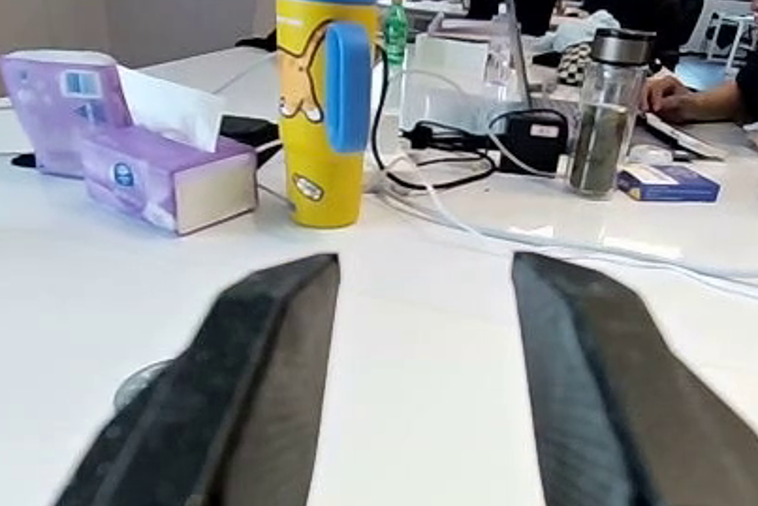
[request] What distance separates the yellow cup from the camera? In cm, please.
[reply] 43.2 cm
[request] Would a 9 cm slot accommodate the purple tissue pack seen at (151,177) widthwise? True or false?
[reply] true
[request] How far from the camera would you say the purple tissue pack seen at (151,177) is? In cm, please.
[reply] 46.5 cm
